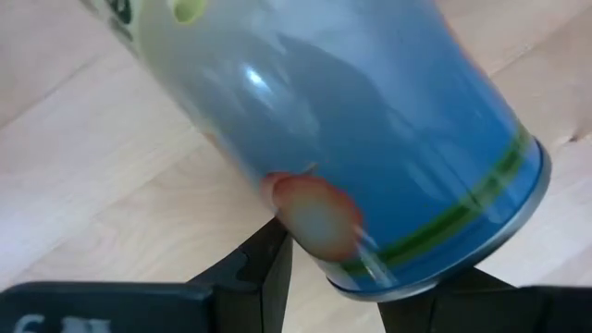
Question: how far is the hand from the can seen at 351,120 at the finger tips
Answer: 61 millimetres

